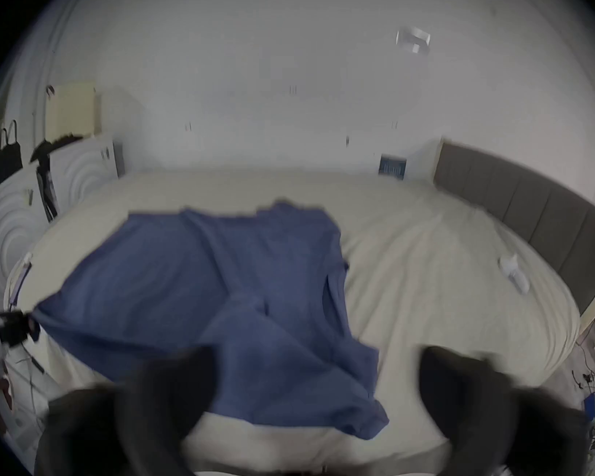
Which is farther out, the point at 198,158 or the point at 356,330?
point at 198,158
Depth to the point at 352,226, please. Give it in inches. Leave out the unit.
19.4
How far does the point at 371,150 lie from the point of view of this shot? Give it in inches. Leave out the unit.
44.7
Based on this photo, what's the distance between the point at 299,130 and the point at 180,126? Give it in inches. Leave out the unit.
30.1
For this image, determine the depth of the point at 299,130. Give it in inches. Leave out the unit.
43.2
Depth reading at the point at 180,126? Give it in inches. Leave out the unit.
42.1
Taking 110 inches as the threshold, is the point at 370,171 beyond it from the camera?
No
